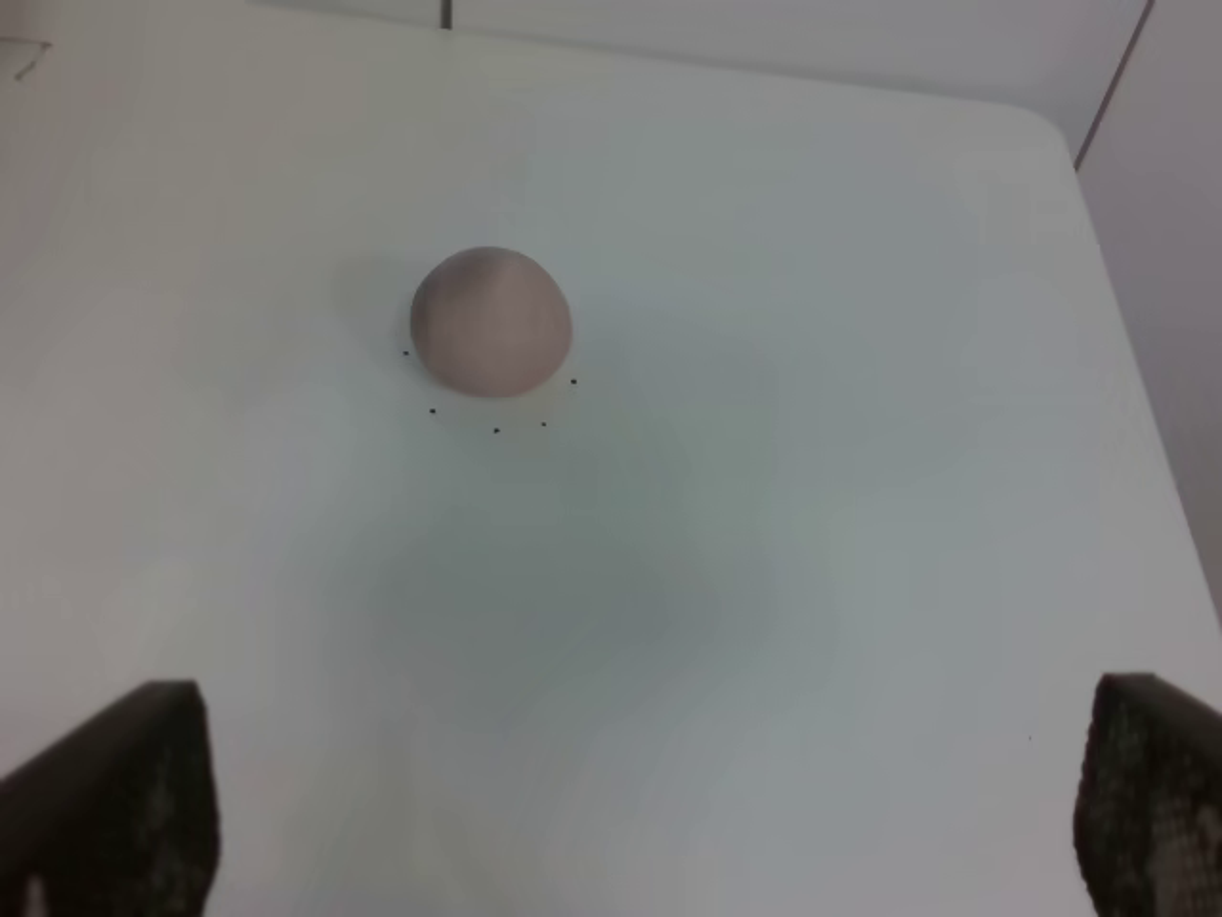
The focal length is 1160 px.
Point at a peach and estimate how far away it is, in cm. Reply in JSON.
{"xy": [491, 321], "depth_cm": 43.3}
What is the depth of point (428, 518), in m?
0.408
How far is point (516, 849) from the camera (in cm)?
33.3
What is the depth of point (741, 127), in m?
0.593
